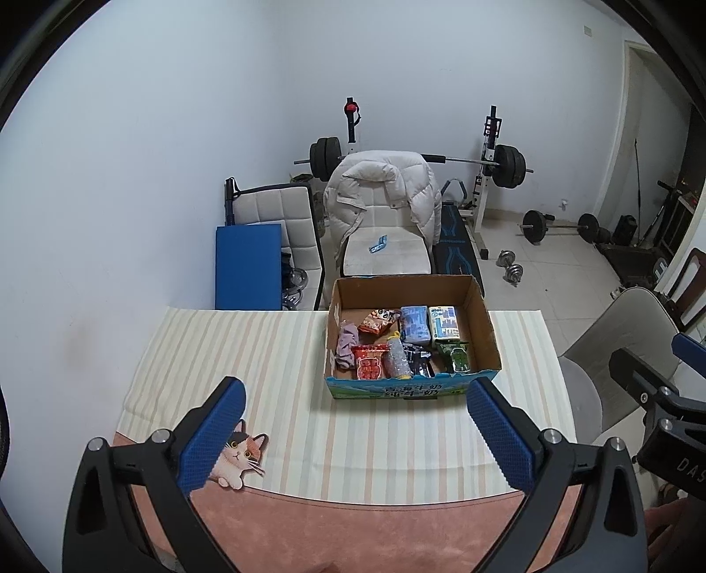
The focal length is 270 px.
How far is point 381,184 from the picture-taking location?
136.1cm

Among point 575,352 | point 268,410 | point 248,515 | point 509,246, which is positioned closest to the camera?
point 248,515

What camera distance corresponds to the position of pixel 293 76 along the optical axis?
144.1cm

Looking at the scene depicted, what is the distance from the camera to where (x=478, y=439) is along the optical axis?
470 millimetres

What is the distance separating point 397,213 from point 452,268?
1.736 feet

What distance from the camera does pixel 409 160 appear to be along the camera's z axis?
1278 mm

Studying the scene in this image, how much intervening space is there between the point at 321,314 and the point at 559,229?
2757mm

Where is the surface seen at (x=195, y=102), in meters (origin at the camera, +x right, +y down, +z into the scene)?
(-0.623, -0.743, 0.700)

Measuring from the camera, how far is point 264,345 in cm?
66.7

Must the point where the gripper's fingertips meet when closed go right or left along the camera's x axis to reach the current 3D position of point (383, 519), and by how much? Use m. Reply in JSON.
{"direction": "right", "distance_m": 0.051}

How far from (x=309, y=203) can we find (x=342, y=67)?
1245mm

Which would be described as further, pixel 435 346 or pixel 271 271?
pixel 271 271

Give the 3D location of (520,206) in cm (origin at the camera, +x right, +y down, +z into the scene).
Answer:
(155.9, -83.9, 213.9)

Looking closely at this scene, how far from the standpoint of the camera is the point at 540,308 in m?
1.555

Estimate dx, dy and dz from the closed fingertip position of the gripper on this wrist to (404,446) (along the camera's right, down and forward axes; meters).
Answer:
(0.097, 0.272, 0.350)

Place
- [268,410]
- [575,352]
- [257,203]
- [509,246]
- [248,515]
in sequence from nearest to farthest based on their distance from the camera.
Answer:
1. [248,515]
2. [268,410]
3. [575,352]
4. [257,203]
5. [509,246]

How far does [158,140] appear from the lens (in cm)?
58.9

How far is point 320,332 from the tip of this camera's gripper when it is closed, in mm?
567

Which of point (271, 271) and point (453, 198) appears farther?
point (453, 198)

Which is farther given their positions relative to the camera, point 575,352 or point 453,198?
point 453,198

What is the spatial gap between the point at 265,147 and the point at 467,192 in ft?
5.455

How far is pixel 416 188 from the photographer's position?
4.351ft

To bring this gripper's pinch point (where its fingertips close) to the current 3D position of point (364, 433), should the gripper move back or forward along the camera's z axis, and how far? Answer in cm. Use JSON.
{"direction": "forward", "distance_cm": 37.6}

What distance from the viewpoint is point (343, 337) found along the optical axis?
612 millimetres

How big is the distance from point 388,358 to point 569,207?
2.760 m

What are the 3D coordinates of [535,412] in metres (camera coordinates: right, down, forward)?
(0.416, 0.274, 0.481)

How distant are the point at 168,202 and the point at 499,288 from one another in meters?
1.933
